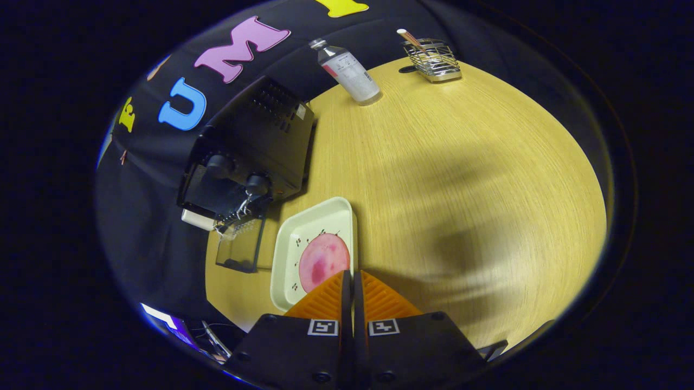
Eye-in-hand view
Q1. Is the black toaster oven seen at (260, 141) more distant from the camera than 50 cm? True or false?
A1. false

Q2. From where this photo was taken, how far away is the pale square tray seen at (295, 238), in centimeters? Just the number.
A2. 24.2

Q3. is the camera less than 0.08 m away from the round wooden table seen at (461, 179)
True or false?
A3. false

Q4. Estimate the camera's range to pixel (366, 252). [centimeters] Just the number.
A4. 18.2

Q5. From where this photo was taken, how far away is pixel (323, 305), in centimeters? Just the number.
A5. 9.1

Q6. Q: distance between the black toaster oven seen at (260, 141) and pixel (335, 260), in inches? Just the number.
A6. 7.9

